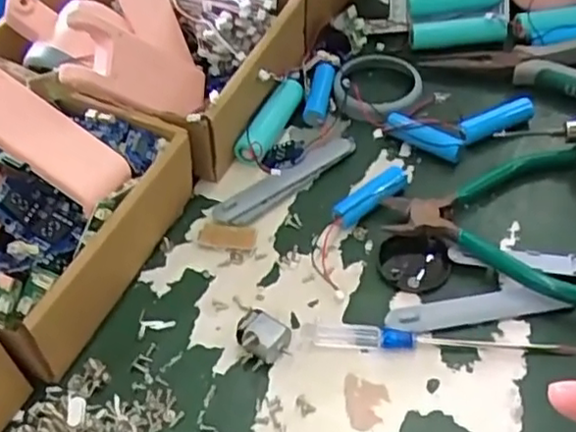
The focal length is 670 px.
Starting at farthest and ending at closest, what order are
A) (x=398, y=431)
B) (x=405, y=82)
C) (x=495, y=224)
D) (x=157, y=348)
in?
(x=405, y=82), (x=495, y=224), (x=157, y=348), (x=398, y=431)

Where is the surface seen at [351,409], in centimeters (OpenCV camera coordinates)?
(2.9, 8.8, 30.4)

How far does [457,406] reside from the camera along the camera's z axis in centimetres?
30.1

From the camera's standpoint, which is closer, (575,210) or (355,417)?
(355,417)

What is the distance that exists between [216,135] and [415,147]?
122mm

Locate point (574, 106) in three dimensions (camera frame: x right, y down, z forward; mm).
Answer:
(181, -69, 422)

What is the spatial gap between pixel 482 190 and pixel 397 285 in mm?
82

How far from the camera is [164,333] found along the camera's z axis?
334 millimetres

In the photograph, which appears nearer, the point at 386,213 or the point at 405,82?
the point at 386,213

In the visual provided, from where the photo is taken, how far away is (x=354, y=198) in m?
0.37

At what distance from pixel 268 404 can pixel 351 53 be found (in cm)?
26.6

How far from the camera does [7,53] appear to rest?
1.341ft

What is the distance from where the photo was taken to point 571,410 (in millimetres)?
236

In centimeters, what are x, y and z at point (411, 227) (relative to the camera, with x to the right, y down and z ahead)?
(6.5, 0.6, 35.4)

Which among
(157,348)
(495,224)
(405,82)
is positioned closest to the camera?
(157,348)

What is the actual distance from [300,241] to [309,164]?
51 millimetres

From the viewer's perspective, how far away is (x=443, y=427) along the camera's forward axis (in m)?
0.30

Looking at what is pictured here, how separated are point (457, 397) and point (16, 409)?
0.20 metres

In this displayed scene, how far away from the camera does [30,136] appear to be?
31.9 centimetres

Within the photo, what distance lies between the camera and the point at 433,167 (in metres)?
0.40

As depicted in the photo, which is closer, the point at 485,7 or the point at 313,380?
the point at 313,380

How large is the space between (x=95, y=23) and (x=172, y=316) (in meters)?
0.15

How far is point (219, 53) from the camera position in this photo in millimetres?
419
